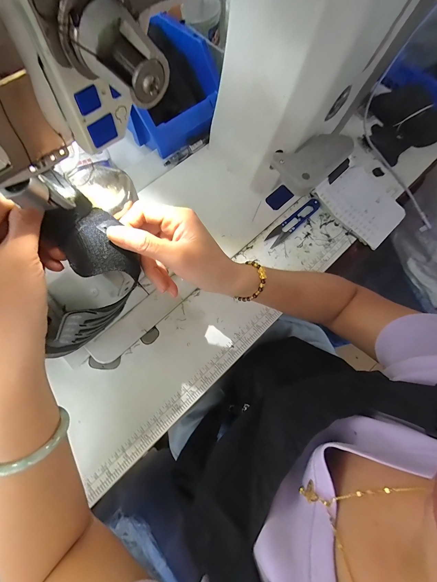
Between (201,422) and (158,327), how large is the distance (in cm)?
23.9

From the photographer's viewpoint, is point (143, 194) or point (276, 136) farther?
point (143, 194)

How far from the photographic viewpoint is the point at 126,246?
0.21 m

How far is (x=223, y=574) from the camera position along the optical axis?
0.18m

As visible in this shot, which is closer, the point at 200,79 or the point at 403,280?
the point at 200,79

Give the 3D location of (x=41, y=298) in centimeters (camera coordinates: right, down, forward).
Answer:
(-12.6, 0.5, 18.4)

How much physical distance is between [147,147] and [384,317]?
47.2 centimetres

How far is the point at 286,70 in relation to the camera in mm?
272

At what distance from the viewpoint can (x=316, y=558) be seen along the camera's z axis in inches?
6.28

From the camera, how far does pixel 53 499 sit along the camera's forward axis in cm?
23.1

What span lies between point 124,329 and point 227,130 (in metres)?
0.33

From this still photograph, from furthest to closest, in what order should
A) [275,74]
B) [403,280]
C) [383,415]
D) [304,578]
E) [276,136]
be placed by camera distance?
[403,280], [276,136], [275,74], [383,415], [304,578]

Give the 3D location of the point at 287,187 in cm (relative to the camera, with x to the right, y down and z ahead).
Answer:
(9.8, -14.7, 36.4)

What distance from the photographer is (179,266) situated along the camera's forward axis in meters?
0.22

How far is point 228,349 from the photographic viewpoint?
1.204ft

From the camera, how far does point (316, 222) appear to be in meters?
0.43

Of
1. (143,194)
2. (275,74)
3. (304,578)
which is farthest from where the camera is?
(143,194)

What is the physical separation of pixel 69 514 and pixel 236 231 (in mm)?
391

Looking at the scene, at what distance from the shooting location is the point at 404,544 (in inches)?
5.54

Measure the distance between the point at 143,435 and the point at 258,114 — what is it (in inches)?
17.37

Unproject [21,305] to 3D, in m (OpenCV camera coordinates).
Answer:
(-0.133, 0.010, 0.173)

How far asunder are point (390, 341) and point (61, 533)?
357 mm

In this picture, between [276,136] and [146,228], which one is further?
[276,136]
